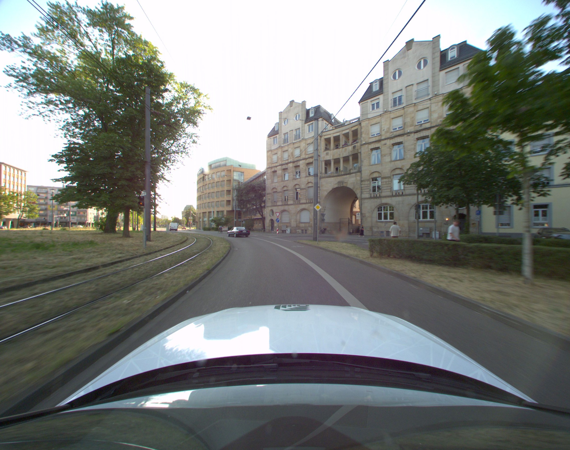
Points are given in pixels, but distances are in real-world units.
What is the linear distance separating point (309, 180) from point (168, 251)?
29435 mm

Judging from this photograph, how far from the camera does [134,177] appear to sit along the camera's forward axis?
648 inches

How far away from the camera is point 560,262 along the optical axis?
515 centimetres

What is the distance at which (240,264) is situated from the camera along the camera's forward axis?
8645mm

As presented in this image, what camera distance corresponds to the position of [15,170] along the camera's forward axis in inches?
3074

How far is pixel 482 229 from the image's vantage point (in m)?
23.0

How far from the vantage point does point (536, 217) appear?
821 inches

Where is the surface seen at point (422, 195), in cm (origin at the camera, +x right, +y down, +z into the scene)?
(806, -172, 1288)

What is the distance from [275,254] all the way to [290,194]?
30626 millimetres

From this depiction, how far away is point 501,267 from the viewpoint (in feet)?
20.1

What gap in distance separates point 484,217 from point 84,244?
113 ft

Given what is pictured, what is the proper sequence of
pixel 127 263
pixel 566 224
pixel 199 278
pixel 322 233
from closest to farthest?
1. pixel 199 278
2. pixel 127 263
3. pixel 566 224
4. pixel 322 233

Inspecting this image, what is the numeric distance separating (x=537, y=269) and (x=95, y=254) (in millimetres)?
14591

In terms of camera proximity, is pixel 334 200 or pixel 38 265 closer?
pixel 38 265

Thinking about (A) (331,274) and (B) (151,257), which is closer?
(A) (331,274)

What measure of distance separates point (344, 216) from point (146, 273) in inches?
1572

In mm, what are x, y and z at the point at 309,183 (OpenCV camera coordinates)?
(3621, -7235, 38439)

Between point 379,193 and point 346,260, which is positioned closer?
point 346,260

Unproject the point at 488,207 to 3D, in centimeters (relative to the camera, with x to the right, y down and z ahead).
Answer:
(2143, -176, 2287)

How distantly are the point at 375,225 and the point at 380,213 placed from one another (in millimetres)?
6556

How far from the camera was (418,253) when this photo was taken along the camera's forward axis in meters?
7.86

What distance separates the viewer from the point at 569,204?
19.4 metres

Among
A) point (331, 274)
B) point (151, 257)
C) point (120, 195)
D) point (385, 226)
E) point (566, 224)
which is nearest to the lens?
point (331, 274)
